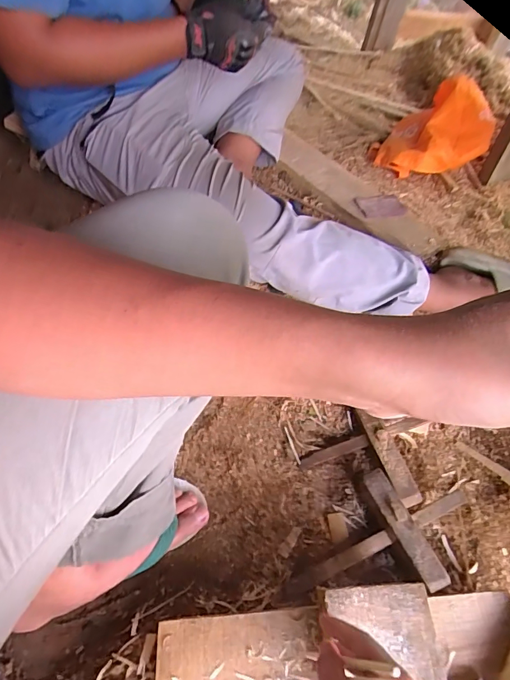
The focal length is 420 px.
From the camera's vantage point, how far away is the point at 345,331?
0.612 feet

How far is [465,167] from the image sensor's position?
1.078 m

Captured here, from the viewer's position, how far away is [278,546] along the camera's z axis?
0.558m

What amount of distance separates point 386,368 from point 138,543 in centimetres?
35.8

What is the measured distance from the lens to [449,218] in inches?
40.55

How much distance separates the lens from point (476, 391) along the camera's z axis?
0.179 metres

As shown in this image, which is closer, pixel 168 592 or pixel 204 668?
pixel 204 668

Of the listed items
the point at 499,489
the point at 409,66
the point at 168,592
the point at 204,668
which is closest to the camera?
the point at 204,668

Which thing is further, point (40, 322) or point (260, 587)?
point (260, 587)

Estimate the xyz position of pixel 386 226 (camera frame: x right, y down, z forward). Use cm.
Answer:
(28.0, -24.2, 88.3)

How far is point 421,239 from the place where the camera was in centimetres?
86.6

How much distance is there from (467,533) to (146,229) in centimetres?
57.6

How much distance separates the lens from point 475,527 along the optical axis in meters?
0.574

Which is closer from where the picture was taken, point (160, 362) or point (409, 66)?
point (160, 362)

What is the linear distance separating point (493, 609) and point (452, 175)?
3.268 ft

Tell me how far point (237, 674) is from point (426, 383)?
1.397ft

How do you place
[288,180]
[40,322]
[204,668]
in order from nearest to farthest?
[40,322], [204,668], [288,180]

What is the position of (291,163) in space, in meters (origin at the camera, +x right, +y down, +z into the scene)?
(0.088, -0.430, 1.015)

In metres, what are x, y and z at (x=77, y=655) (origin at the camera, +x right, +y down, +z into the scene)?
(-0.207, 0.367, 0.483)

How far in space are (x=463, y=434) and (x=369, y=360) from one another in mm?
572

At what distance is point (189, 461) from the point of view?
0.611m

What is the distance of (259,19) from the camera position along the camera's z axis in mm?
683

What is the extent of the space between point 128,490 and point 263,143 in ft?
2.860
